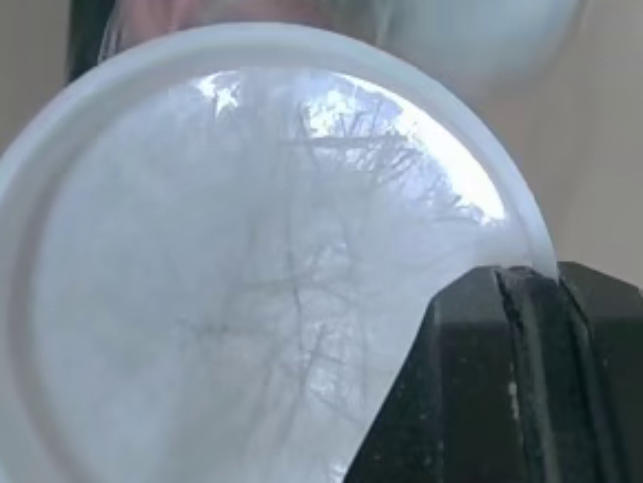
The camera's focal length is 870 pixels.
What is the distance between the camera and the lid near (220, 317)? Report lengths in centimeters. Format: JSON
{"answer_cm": 11.4}
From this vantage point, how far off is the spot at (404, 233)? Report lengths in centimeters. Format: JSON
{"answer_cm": 11.1}
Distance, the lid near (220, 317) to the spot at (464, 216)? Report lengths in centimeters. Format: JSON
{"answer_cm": 3.4}
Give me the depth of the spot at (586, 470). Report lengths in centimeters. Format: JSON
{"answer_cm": 6.2}
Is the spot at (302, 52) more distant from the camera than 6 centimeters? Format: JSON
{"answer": true}
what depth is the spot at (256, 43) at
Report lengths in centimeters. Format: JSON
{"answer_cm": 10.7}
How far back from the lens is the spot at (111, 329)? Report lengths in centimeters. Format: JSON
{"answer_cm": 11.3}
